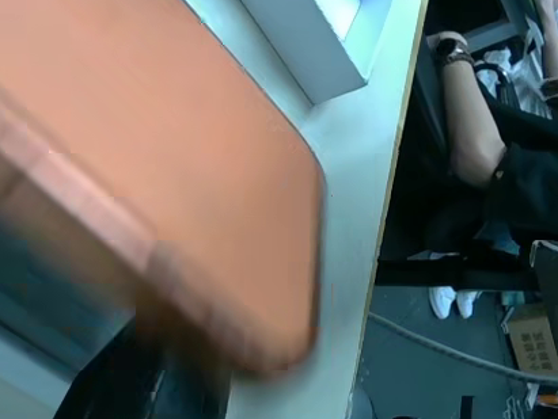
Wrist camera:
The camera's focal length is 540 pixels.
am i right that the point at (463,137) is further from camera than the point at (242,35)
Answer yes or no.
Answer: Yes
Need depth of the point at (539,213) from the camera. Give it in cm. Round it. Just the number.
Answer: 79
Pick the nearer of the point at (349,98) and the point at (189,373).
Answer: point at (189,373)
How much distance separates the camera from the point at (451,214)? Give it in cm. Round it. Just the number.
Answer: 82
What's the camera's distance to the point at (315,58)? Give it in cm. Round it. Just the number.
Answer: 23
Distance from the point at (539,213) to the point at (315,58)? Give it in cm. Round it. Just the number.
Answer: 69
